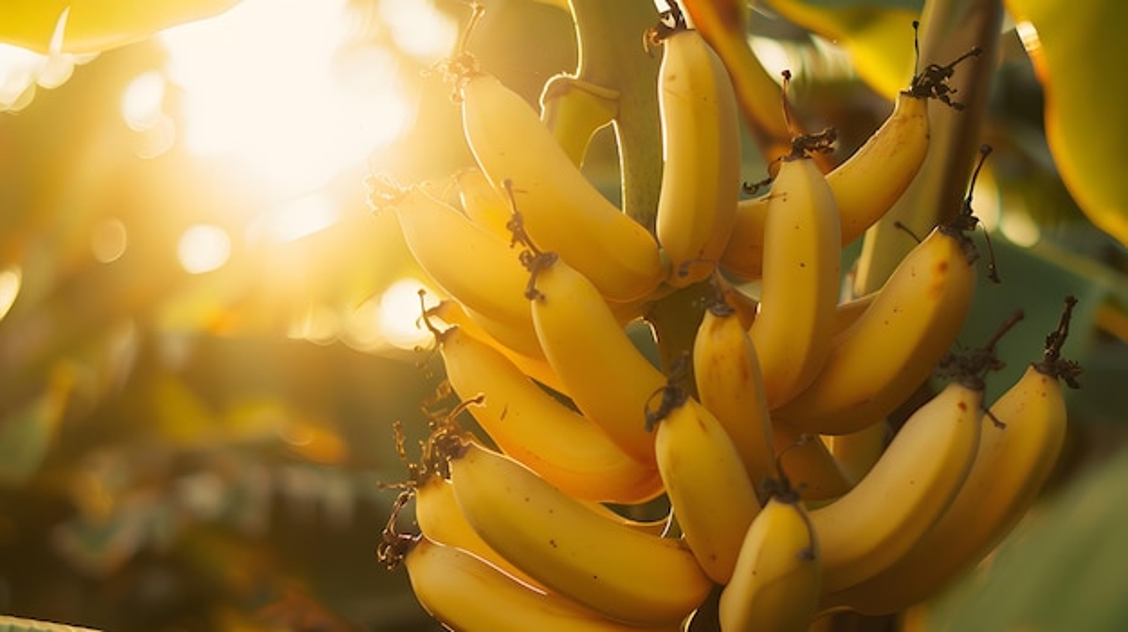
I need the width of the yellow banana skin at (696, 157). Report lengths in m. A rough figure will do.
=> 0.03
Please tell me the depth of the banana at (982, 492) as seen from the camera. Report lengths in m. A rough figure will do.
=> 0.86
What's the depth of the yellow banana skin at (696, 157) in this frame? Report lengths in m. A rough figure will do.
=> 0.85
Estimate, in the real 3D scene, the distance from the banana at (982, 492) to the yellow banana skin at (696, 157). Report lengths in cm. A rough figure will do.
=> 19
